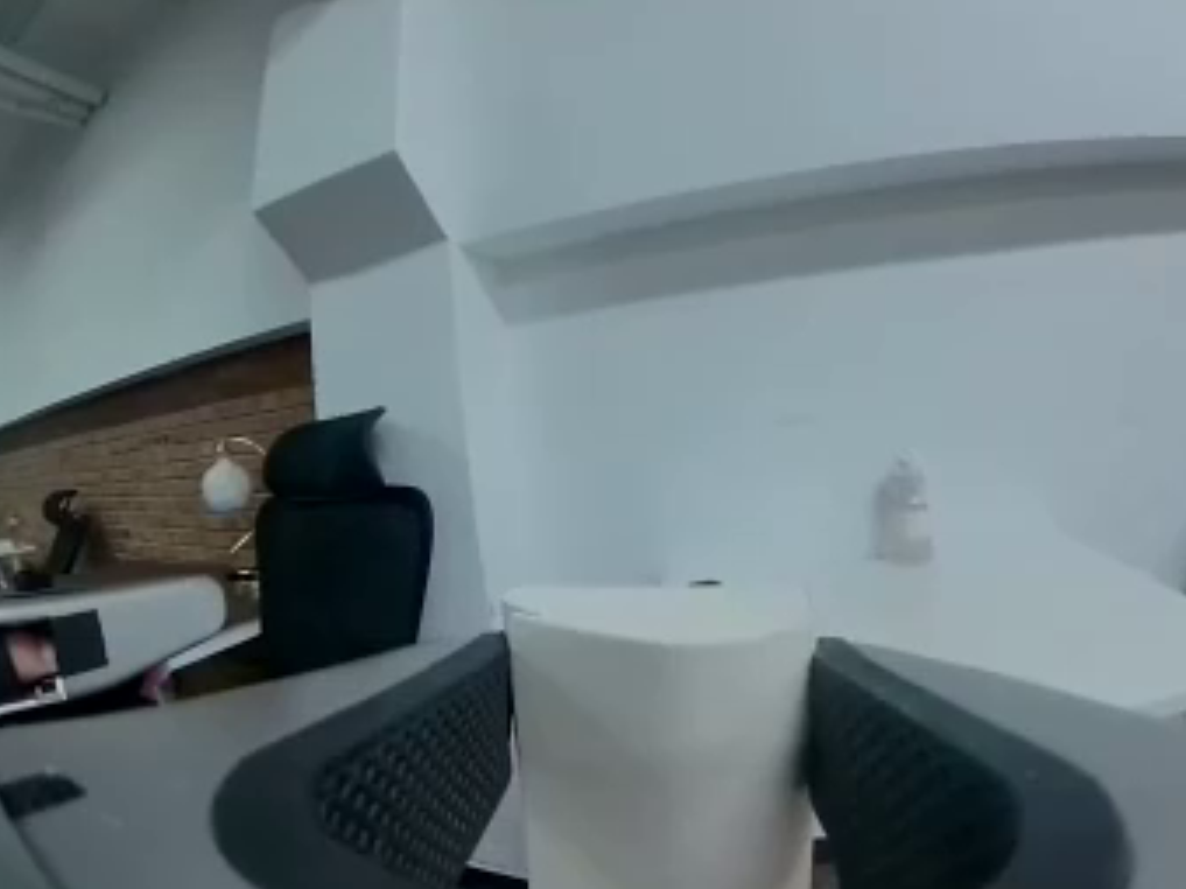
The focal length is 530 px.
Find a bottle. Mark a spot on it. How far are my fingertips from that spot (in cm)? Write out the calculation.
Where the fingertips would meet: pixel (630, 645), depth ≈ 10.7 cm
Bottle: pixel (900, 516), depth ≈ 90.4 cm
Ahead = object depth - fingertip depth = 90.4 - 10.7 = 79.7 cm
Right of the fingertips ≈ 44.0 cm
Down from the fingertips ≈ 16.4 cm
Total distance = √(ahead² + right² + down²) = √(79.7² + 44.0² + 16.4²) = 92.5 cm
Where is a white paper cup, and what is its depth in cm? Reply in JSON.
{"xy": [662, 859], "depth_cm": 7.9}
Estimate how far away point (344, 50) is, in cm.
87.0
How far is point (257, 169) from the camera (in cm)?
90.9
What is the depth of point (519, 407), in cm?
111.1
